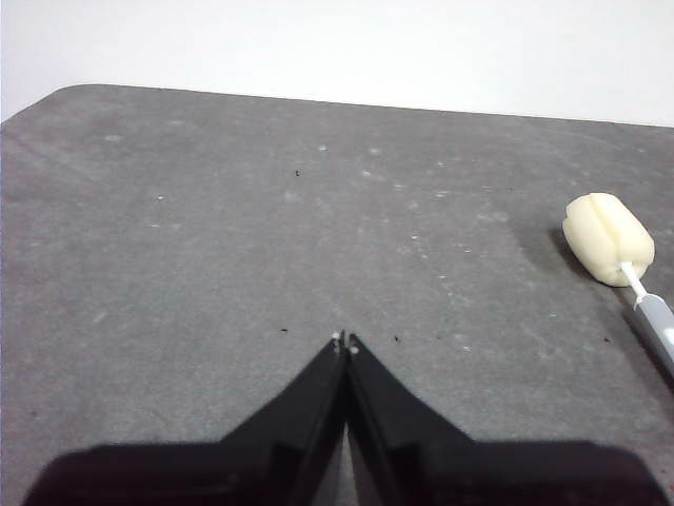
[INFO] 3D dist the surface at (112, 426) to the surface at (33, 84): 64 cm
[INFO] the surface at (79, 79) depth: 68 cm
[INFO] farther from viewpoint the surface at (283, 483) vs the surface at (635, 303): the surface at (635, 303)
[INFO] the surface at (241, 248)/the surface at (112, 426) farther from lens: the surface at (241, 248)
